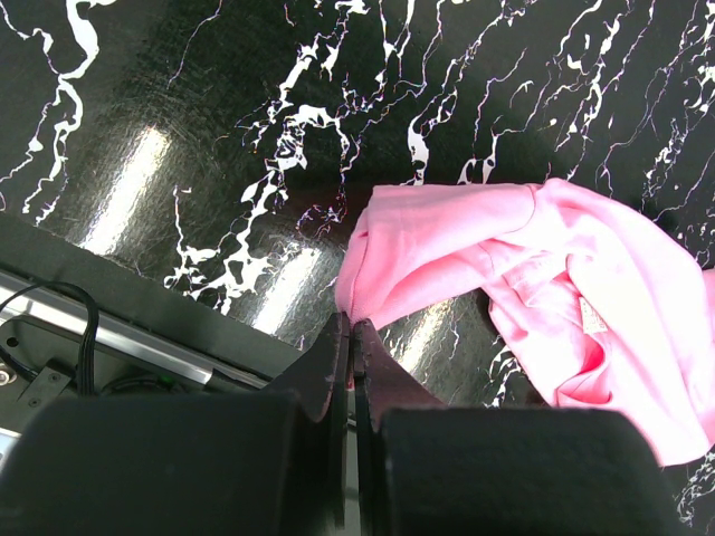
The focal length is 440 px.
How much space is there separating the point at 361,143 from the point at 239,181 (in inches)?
3.51

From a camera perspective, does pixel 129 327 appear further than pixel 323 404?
Yes

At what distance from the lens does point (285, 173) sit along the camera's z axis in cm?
29.9

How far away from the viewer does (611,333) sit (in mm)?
370

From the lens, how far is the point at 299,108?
0.29 m

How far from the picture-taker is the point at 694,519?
1.693 feet

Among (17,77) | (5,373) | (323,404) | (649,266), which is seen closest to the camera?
(323,404)

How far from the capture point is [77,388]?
28.1 centimetres

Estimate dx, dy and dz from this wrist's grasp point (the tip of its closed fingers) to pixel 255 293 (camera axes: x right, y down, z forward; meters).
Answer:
(-0.072, -0.004, 0.161)

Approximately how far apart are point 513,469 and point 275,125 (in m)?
0.29

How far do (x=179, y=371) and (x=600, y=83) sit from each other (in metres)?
0.40

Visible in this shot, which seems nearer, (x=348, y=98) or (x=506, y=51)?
(x=348, y=98)

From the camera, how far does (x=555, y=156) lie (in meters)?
0.36

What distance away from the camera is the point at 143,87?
0.866 feet

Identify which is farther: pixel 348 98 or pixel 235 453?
pixel 348 98

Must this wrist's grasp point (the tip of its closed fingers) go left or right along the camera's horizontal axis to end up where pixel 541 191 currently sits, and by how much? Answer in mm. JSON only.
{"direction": "right", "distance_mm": 123}

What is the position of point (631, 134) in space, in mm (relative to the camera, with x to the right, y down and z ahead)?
(239, -121, 377)

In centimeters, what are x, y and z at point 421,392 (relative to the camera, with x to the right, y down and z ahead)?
(1.2, 2.3, 8.4)

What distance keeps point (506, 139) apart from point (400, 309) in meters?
0.20

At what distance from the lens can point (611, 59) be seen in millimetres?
357

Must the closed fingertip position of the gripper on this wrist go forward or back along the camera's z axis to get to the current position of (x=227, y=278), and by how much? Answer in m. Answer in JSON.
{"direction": "forward", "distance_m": 0.153}

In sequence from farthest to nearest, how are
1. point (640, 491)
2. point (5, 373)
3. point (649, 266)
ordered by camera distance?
point (649, 266)
point (5, 373)
point (640, 491)

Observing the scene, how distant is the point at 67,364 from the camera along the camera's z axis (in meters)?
0.28

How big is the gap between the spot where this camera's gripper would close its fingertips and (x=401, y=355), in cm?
21.5

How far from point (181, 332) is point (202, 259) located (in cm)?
5.5

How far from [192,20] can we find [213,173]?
0.303 ft

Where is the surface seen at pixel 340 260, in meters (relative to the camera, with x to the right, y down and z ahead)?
(-0.014, -0.009, 0.323)
